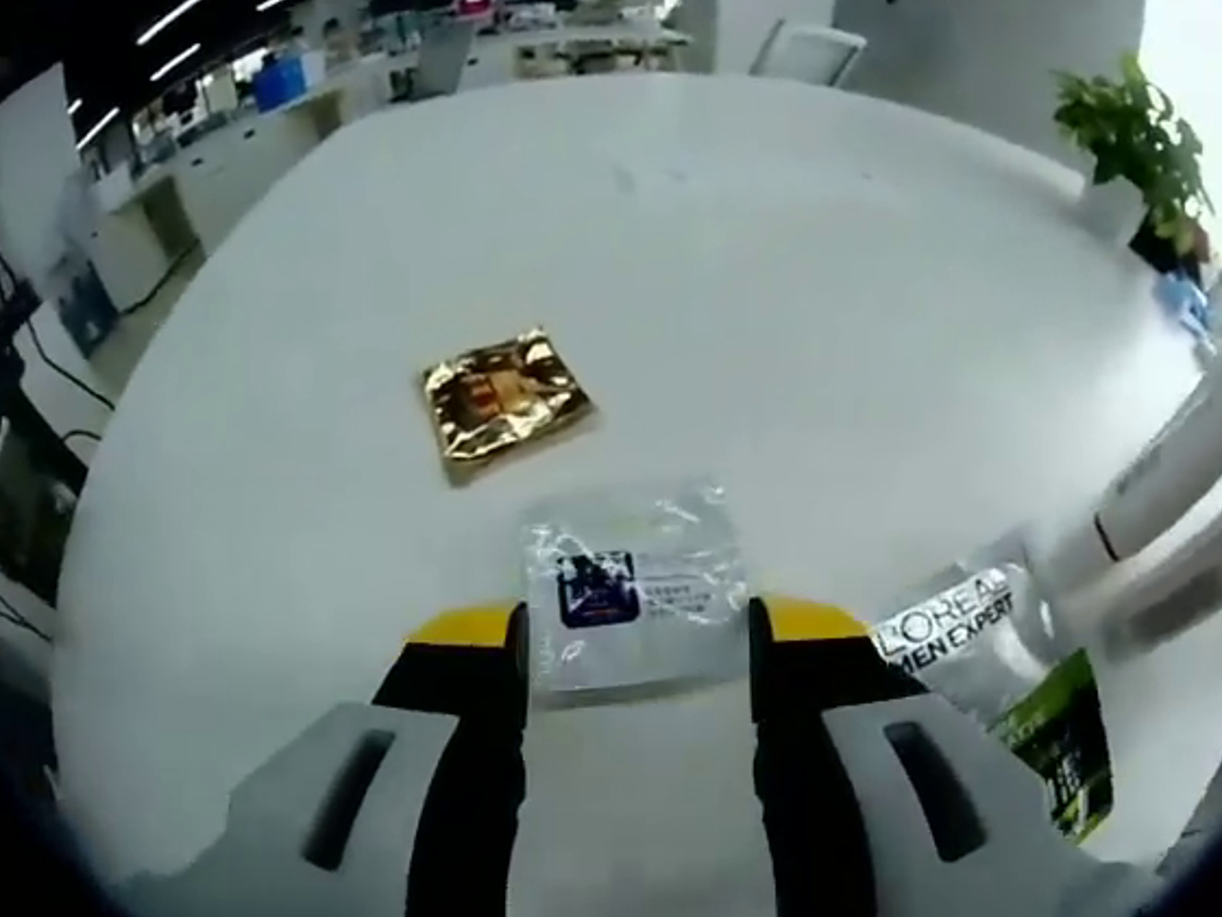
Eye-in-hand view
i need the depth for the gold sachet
18.7 cm
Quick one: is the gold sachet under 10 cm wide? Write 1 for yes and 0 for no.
1
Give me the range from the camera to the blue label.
14.0 cm
